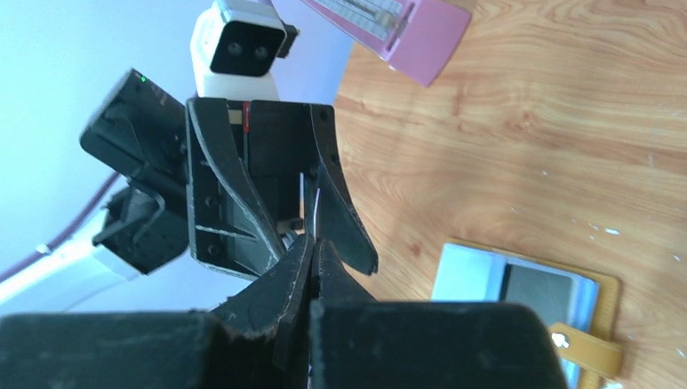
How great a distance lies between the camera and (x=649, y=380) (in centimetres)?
23.1

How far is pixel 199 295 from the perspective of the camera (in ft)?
2.57

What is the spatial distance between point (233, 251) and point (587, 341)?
9.01 inches

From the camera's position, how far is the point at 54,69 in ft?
1.86

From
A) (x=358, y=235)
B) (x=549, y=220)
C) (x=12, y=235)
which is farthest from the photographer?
(x=12, y=235)

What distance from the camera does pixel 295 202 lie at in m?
0.27

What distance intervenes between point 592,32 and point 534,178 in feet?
0.40

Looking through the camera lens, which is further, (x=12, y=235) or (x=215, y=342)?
(x=12, y=235)

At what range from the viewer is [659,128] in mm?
255

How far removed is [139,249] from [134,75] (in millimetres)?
142

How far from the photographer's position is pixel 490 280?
325mm

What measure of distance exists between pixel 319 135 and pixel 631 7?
251mm

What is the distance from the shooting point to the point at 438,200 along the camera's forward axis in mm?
418

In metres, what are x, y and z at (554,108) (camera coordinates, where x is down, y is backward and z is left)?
(-0.071, -0.322, -0.175)

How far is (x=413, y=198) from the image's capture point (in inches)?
17.86

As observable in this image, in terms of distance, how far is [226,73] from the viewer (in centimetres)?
24.2

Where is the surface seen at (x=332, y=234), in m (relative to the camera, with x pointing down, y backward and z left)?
(0.024, -0.236, 0.007)

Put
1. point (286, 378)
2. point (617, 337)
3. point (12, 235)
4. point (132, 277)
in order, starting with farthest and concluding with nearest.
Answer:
point (12, 235), point (132, 277), point (617, 337), point (286, 378)

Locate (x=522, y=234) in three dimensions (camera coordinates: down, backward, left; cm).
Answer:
(3.4, -32.3, -14.9)

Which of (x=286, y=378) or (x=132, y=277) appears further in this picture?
(x=132, y=277)

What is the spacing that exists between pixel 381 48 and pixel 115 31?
43.7cm

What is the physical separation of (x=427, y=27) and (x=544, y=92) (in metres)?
0.15
